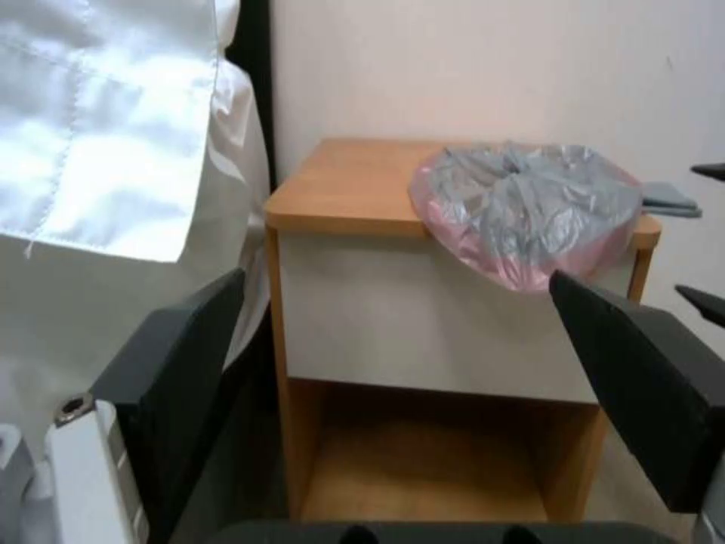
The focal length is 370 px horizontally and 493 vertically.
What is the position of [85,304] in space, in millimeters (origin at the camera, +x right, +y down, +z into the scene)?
(-144, 13, 189)

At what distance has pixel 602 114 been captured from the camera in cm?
61.8

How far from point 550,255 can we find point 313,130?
19.54 inches

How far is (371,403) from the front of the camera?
73.2cm

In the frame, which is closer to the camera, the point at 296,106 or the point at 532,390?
the point at 532,390

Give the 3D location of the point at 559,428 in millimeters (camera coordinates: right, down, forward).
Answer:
(283, 169, 528)

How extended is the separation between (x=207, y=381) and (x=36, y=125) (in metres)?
0.083

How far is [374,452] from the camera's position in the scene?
648mm

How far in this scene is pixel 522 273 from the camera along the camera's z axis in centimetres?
30.1

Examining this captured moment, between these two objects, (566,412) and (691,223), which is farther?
(691,223)

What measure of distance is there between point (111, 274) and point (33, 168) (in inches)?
3.78

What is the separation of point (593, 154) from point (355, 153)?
12.81 inches

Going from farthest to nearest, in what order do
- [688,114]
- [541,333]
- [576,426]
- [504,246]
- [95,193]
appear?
[688,114]
[576,426]
[541,333]
[504,246]
[95,193]

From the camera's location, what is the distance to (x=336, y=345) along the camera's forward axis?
428 millimetres

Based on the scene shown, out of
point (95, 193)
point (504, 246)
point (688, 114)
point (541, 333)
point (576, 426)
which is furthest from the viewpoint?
point (688, 114)

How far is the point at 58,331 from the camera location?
0.181 metres

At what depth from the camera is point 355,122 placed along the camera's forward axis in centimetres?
67.3

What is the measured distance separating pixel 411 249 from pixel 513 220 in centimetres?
10.3

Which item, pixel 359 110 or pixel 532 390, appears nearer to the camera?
pixel 532 390

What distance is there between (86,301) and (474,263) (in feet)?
0.880

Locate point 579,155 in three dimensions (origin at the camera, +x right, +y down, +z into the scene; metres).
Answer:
(0.231, -0.093, 0.391)

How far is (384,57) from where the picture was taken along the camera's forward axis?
633mm

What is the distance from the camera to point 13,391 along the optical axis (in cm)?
16.1
